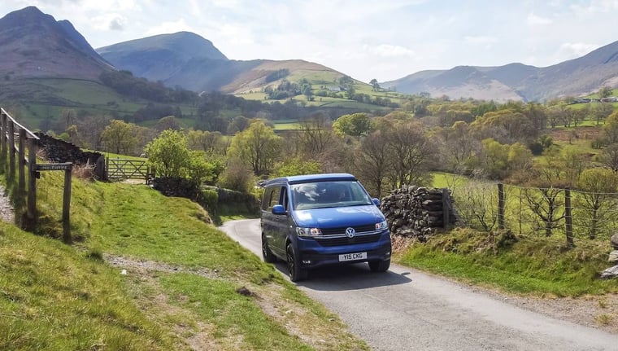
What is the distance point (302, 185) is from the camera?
12180 millimetres

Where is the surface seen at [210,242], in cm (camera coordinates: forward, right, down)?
(1395, -298, 201)

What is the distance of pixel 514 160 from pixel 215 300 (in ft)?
241

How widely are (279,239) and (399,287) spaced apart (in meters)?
3.56

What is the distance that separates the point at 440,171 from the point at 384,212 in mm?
57611

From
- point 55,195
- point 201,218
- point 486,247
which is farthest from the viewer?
point 201,218

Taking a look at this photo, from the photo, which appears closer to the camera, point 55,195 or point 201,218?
point 55,195

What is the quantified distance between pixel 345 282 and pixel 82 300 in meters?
6.08

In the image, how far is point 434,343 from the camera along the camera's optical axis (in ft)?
21.1

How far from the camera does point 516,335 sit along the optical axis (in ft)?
22.0

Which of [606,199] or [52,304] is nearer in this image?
[52,304]

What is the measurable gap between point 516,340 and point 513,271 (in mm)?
3893

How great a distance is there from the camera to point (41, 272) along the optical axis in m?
6.34

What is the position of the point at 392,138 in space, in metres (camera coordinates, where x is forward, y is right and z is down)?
(58.22, 10.50, -4.61)

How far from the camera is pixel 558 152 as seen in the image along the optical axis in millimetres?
78562

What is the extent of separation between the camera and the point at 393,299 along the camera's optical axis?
8.95 metres

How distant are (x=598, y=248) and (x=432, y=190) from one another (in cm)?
553

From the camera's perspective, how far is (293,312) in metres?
7.73

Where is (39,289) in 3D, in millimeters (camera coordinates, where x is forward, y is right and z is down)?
(5582, -3257, 1376)

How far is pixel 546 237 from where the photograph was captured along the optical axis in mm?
10703

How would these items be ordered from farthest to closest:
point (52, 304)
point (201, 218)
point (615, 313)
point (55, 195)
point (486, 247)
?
point (201, 218), point (55, 195), point (486, 247), point (615, 313), point (52, 304)

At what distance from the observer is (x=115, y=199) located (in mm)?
21422

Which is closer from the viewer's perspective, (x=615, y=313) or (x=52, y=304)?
(x=52, y=304)
